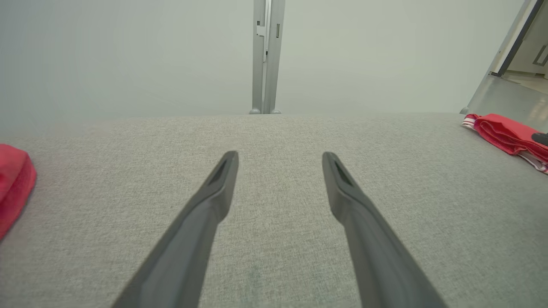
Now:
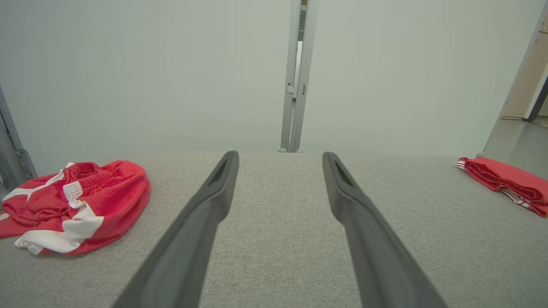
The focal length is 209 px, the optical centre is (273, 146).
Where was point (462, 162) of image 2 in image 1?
[470, 120]
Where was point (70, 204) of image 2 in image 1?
out of view
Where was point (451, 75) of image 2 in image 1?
[449, 16]
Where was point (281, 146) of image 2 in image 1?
[253, 105]
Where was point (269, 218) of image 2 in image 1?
[228, 228]
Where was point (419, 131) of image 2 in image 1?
[409, 84]
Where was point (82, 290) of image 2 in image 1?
out of view
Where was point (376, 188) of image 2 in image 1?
[380, 160]
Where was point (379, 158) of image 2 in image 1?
[375, 117]
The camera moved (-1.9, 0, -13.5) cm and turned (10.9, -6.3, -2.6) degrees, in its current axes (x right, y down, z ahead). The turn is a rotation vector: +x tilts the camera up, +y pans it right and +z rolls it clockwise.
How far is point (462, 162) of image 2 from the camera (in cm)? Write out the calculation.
Match in image 1: (470, 120)
Lens distortion: too large to triangulate
Estimated depth ~ 50.8 cm
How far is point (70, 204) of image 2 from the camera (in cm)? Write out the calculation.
Match in image 1: out of view, so can't triangulate
Estimated depth ~ 26.1 cm
